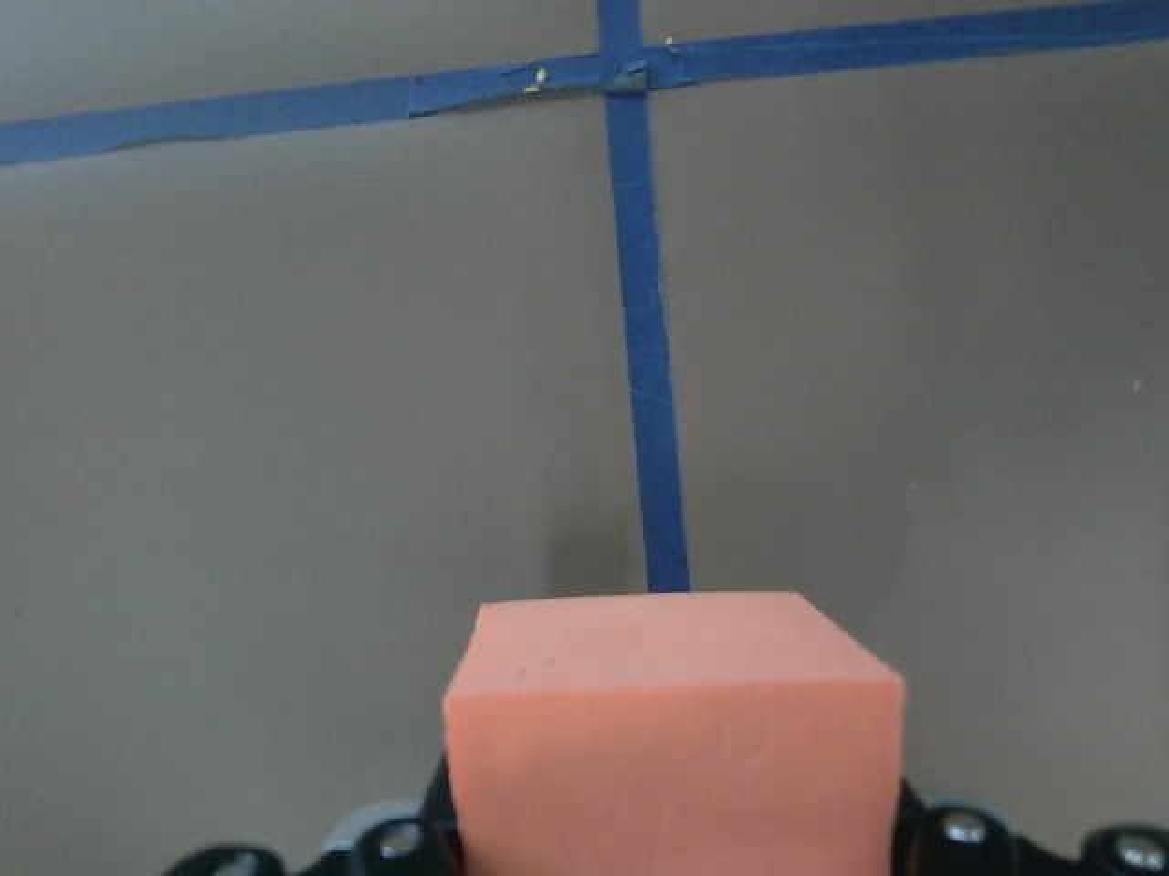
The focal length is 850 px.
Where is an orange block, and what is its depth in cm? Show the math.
Pixel: (663, 734)
Opposite edges: (446, 734), (901, 734)
Apparent size = 901 - 446 = 455 px
Actual size ~ 6.1 cm
Distance = focal length * actual size / apparent size = 850 * 6.1 / 455 = 11.4 cm
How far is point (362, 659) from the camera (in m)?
0.200
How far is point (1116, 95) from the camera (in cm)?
19.2
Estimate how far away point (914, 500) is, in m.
0.196
